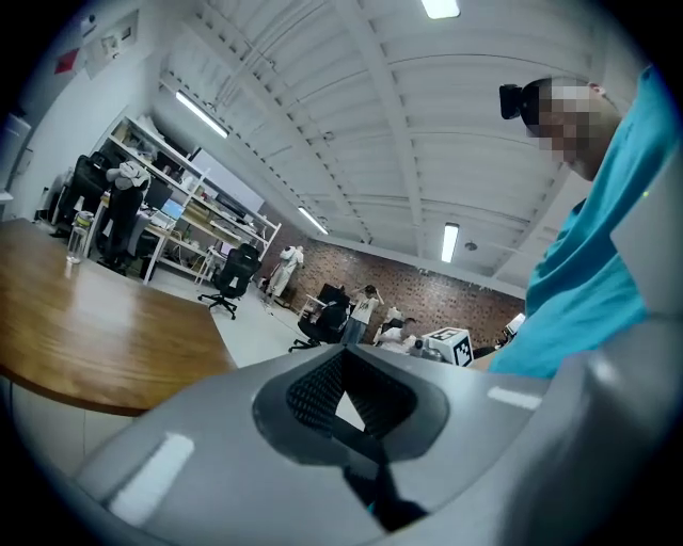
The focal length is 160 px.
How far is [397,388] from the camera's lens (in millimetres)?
63

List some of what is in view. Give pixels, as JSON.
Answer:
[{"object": "container", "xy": [75, 240]}]

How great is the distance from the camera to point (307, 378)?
0.07 metres
